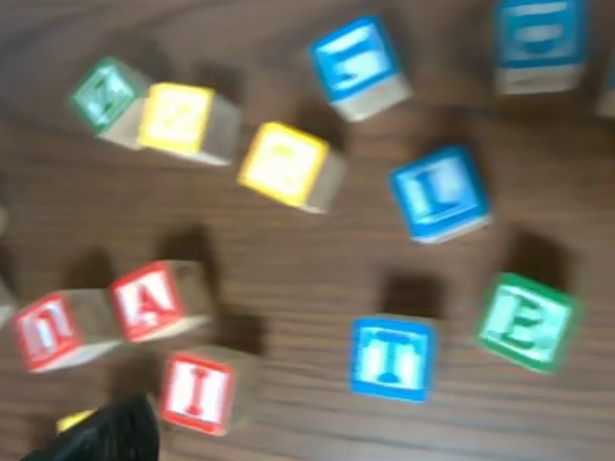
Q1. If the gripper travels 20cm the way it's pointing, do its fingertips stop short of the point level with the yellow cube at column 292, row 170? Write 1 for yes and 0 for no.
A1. 0

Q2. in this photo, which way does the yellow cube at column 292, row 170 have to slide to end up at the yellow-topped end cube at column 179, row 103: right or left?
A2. left

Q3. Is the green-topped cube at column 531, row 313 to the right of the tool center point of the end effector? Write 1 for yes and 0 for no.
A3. 1

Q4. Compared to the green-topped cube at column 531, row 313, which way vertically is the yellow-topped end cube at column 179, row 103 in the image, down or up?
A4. up

